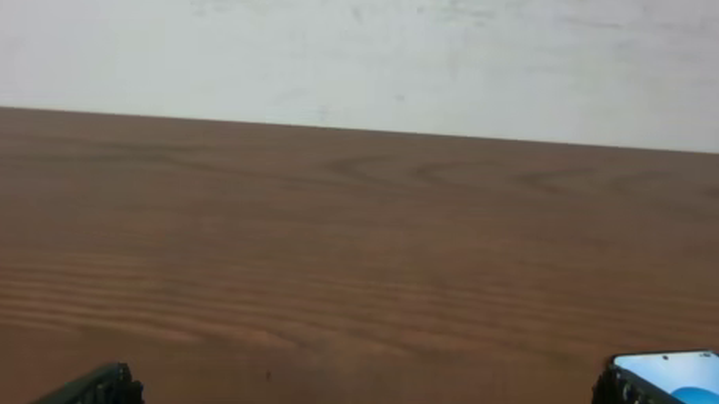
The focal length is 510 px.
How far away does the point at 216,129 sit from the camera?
59.9cm

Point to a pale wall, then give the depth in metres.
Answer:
[383,24], 0.558 metres

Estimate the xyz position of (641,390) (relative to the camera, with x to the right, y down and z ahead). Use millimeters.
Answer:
(45, 30, 79)

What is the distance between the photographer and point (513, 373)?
307mm

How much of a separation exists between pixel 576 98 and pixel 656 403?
576 millimetres

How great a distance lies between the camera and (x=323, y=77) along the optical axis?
1.932ft

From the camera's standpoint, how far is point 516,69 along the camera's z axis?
1.891 ft

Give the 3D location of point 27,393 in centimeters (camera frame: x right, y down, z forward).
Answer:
(-18.2, 10.5, 28.0)

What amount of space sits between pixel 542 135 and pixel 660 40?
0.159 metres

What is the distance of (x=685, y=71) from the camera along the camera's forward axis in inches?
22.43

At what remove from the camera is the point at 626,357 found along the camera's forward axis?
313 millimetres

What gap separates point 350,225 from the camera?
1.445ft

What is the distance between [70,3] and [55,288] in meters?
0.359

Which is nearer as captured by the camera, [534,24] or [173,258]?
[173,258]

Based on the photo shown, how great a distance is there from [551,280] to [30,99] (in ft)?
2.017

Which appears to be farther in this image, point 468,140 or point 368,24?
point 468,140

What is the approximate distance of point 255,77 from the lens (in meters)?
0.592

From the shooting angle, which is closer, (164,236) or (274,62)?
(164,236)
